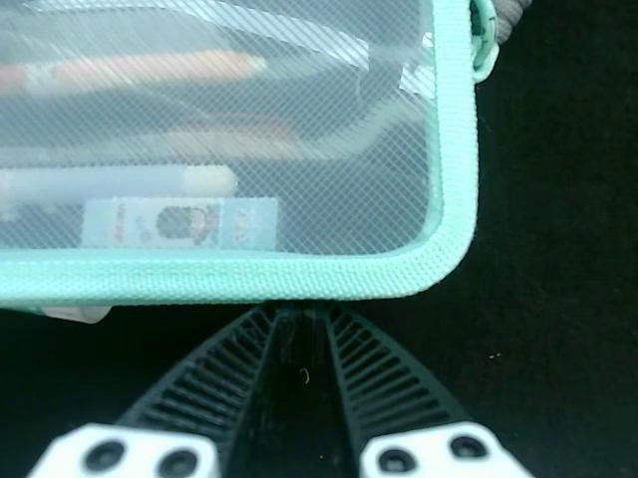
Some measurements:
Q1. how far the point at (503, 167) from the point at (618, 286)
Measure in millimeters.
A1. 54

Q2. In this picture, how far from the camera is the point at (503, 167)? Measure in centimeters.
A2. 15.1

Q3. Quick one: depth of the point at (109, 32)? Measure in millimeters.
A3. 158

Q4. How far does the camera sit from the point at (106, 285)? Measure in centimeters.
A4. 11.0

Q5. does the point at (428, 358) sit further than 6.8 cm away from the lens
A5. yes

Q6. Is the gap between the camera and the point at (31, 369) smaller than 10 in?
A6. yes

